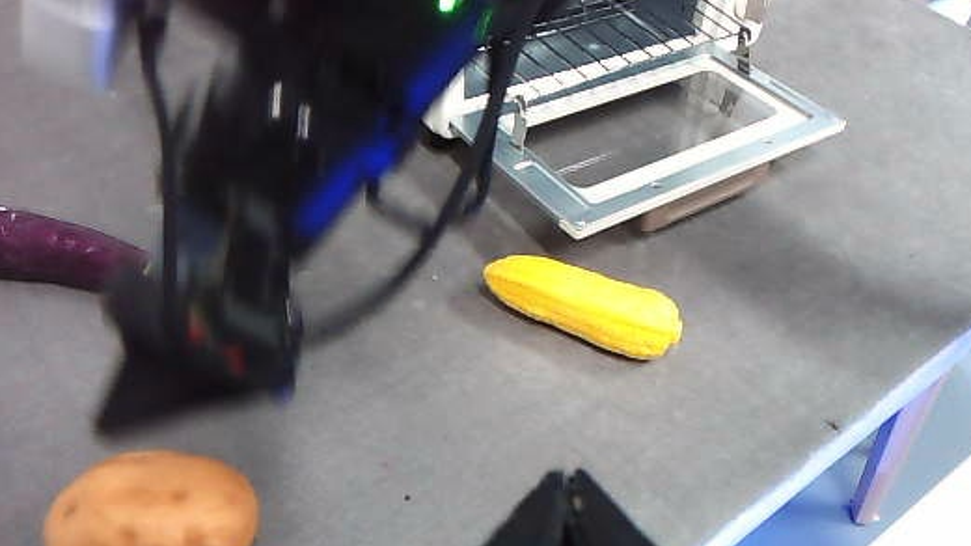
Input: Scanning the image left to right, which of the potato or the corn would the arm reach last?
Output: the corn
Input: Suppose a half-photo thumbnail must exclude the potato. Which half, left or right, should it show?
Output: right
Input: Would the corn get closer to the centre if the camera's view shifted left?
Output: no
